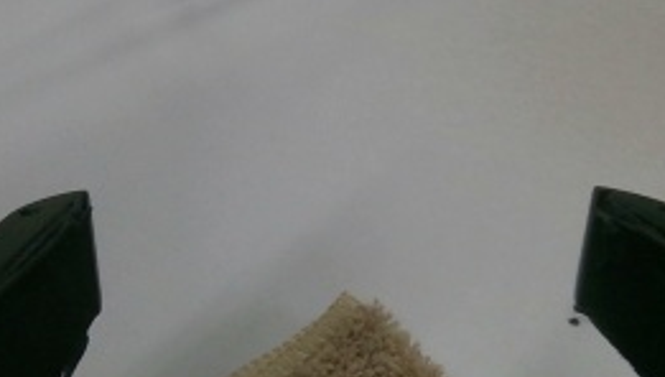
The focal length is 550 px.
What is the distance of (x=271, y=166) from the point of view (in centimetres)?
18.1

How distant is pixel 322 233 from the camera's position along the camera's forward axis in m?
0.17

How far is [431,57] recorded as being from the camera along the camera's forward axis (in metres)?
0.23

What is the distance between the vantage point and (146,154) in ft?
0.57

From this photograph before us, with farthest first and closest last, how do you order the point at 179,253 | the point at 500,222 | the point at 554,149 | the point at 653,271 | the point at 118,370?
1. the point at 554,149
2. the point at 500,222
3. the point at 179,253
4. the point at 118,370
5. the point at 653,271

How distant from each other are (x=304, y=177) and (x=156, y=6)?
0.10 metres

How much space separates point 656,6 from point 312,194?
0.21 meters

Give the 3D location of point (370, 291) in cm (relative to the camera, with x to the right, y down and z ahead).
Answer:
(1.1, 3.0, 16.2)

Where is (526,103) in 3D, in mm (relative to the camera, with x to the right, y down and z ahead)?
(75, -33, 222)

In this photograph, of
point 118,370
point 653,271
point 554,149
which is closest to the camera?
point 653,271

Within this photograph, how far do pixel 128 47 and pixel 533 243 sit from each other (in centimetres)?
15.8

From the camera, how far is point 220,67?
0.20 meters

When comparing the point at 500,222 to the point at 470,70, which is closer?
the point at 500,222

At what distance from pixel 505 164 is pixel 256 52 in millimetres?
101

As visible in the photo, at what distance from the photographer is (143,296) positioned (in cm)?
14.7

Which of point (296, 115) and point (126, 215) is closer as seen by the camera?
point (126, 215)

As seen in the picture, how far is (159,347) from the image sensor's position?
0.14 metres

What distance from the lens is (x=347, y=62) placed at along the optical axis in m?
0.22

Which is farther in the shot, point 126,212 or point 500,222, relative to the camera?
point 500,222

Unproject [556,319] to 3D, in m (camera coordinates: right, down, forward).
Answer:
(0.065, 0.038, 0.169)

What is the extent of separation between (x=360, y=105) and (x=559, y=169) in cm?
7.4

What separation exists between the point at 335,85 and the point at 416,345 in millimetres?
100

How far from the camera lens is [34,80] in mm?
183
